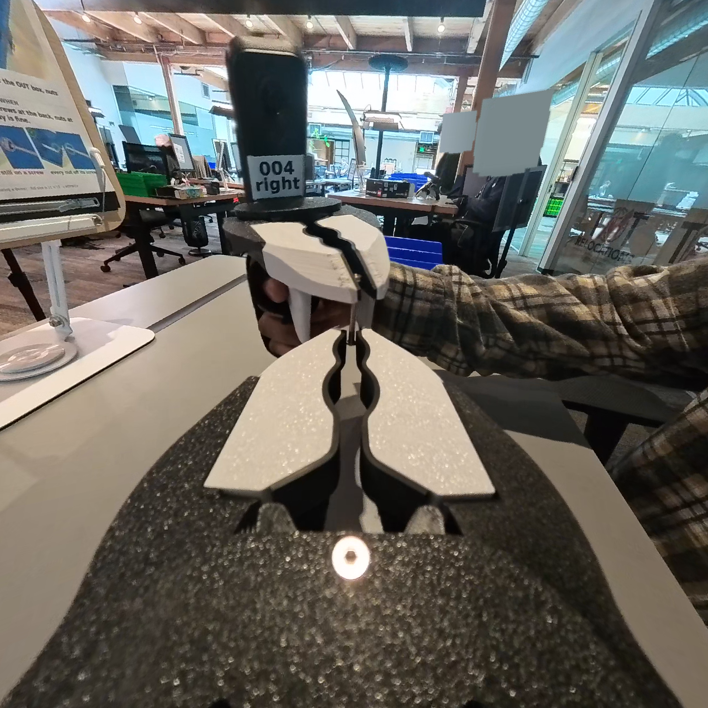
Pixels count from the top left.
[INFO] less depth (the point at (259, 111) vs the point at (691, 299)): point at (259, 111)
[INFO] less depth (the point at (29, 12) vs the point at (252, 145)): point at (252, 145)
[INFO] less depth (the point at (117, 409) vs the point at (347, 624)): point at (347, 624)
